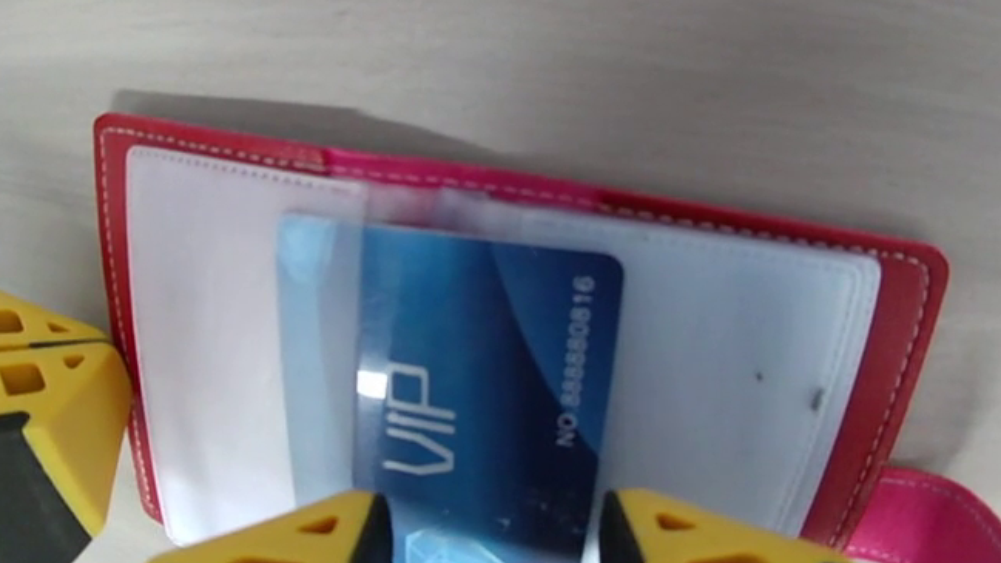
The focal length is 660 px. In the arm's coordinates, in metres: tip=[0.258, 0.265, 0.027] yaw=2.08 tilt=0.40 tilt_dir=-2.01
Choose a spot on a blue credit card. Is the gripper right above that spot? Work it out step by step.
Blue credit card: at (489, 384)
Spot straight below the gripper: (532, 493)
Error right in the image ≈ -0.006 m
Error up in the image ≈ 0.020 m
Image right, in the arm's axes = (cos(yaw), sin(yaw)) = (cos(2.08), sin(2.08)) = (-0.487, 0.873)
Image up, in the arm's axes = (-sin(yaw), cos(yaw)) = (-0.873, -0.487)
Move = error right · image right + error up · image up = -0.006 · (-0.487, 0.873) + 0.020 · (-0.873, -0.487) = (-0.015, -0.015) m
Target = tip + move = (0.258, 0.265) + (-0.015, -0.015) = (0.243, 0.250) m
Length of the move = √((-0.015)² + (-0.015)²) = 0.021 m
Lined up (within 0.02 m)? 0.021 ≥ 0.02, so no
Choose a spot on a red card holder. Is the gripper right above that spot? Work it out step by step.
Red card holder: at (903, 341)
Spot straight below the gripper: (532, 493)
Error right in the image ≈ 0.059 m
Error up in the image ≈ 0.026 m
Image right, in the arm's axes = (cos(yaw), sin(yaw)) = (cos(2.08), sin(2.08)) = (-0.487, 0.873)
Image up, in the arm's axes = (-sin(yaw), cos(yaw)) = (-0.873, -0.487)
Move = error right · image right + error up · image up = 0.059 · (-0.487, 0.873) + 0.026 · (-0.873, -0.487) = (-0.051, 0.039) m
Target = tip + move = (0.258, 0.265) + (-0.051, 0.039) = (0.207, 0.304) m
Length of the move = √((-0.051)² + 0.039²) = 0.064 m
Lined up (within 0.02 m)? 0.064 ≥ 0.02, so no
